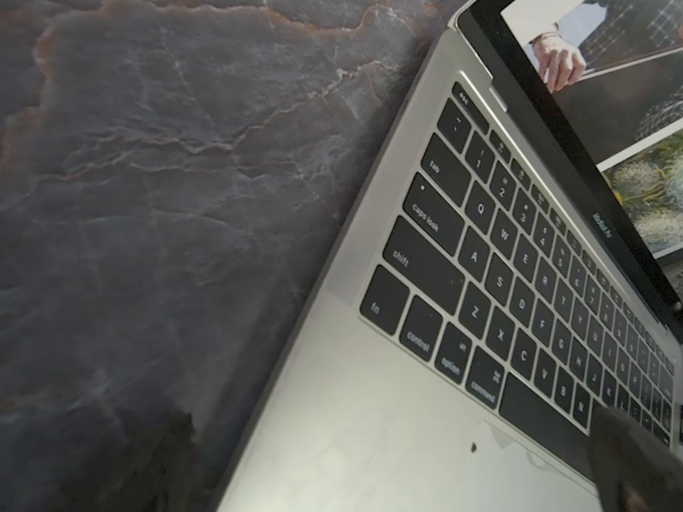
Q1. What distance lies between the laptop at (496, 316) and the tips of the gripper (centimeters)? Reply in plain English.
A1. I'd put it at 9.0 centimeters.

